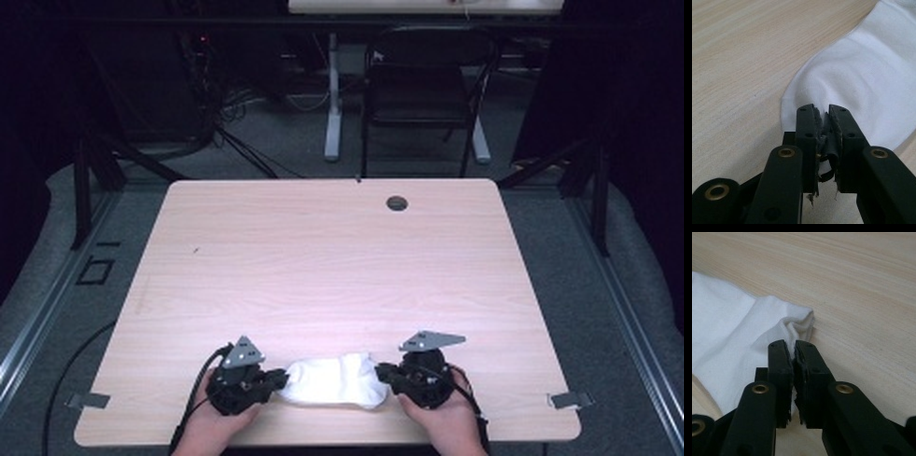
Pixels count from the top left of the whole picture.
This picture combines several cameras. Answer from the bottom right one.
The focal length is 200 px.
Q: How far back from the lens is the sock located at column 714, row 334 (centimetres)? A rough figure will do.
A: Around 16 cm.
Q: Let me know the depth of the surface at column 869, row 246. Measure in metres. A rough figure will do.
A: Maybe 0.19 m.
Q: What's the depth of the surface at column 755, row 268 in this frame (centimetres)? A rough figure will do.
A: About 19 cm.
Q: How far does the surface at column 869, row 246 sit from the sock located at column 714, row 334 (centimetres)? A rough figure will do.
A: About 15 cm apart.
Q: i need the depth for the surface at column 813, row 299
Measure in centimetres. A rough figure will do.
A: 17 cm, roughly.
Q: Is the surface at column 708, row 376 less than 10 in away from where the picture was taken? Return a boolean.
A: True
